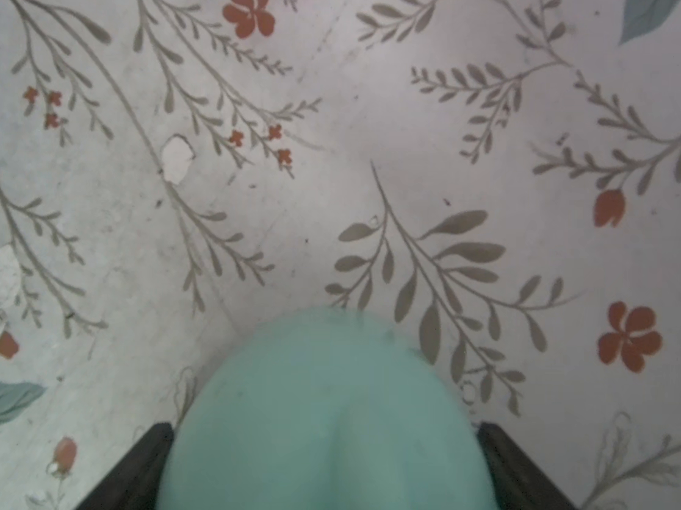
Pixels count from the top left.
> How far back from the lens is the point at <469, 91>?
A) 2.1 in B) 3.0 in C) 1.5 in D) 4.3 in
D)
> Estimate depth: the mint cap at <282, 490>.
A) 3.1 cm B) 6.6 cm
B)
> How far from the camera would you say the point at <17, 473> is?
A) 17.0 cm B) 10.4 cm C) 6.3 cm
B)
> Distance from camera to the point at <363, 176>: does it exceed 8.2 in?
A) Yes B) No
B)
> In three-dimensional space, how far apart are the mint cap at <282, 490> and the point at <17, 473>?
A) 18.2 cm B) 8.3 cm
B)
